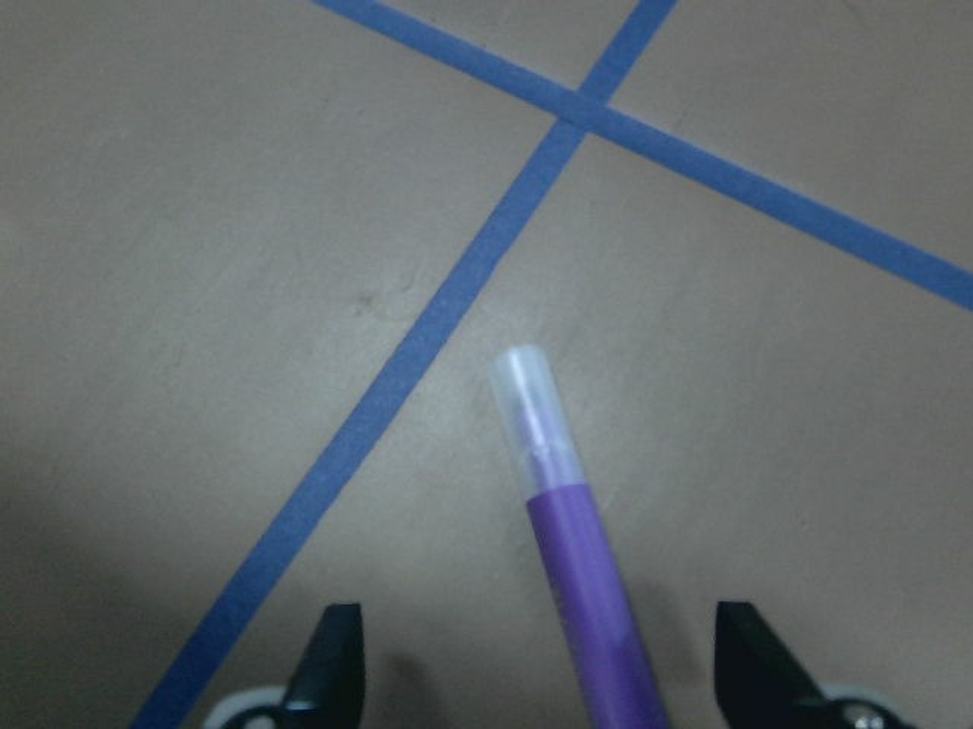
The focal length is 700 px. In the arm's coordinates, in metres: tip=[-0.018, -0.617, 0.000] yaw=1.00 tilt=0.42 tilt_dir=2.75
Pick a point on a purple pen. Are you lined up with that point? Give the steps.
Purple pen: at (619, 691)
Spot straight below the gripper: (544, 619)
Gap right in the image ≈ 0.016 m
Gap up in the image ≈ -0.015 m
Image right, in the arm's axes = (cos(yaw), sin(yaw)) = (cos(1.00), sin(1.00)) = (0.540, 0.841)
Image up, in the arm's axes = (-sin(yaw), cos(yaw)) = (-0.841, 0.540)
Move = gap right * image right + gap up * image up = 0.016 * (0.540, 0.841) + (-0.015) * (-0.841, 0.540) = (0.021, 0.005) m
Target = tip + move = (-0.018, -0.617) + (0.021, 0.005) = (0.003, -0.612) m
Distance to move = sqrt(0.021^2 + 0.005^2) = 0.022 m
Lined up (within 0.02 m)? 0.022 >= 0.02, so no
